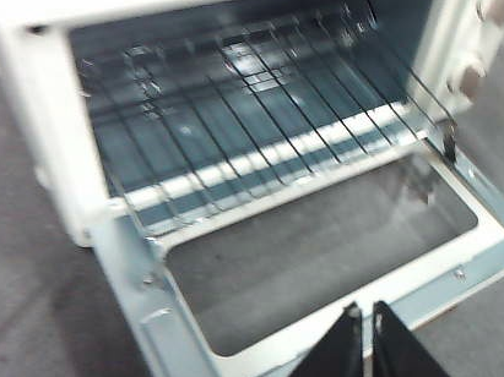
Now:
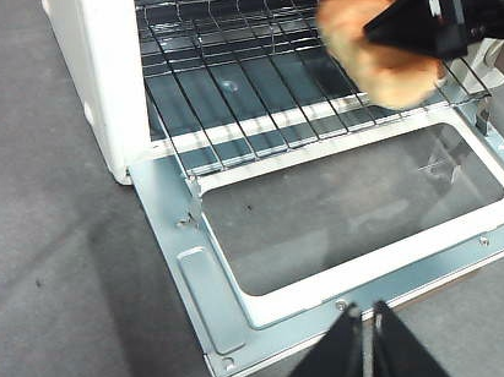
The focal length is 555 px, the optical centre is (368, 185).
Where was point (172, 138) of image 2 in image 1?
[129, 195]
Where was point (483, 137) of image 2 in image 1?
[452, 164]
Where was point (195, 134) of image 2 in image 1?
[155, 186]
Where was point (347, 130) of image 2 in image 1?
[311, 171]
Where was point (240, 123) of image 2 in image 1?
[200, 172]
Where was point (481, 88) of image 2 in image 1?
[445, 115]
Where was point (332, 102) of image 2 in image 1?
[294, 142]
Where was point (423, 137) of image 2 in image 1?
[394, 169]
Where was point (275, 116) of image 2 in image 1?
[236, 162]
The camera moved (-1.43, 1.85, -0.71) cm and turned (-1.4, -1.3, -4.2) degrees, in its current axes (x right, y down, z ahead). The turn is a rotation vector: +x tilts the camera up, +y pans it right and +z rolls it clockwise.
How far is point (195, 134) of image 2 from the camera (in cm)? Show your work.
In image 1: (155, 186)
Lens distortion: small
Corrected for the turn = (155, 186) rotated by (1.4, 1.3, 4.2) degrees = (170, 157)
Shift in x = 170 - 195 = -25 px
Pixels from centre = 170 - 368 = -198 px
Depth = (focal length * move right - pixels from centre * move ahead) / shift = (555 * (-1.43) - (-198) * (-0.71)) / (-25) = (-793.65 - 140.58) / (-25) = -934.23 / (-25) = 37.4 cm
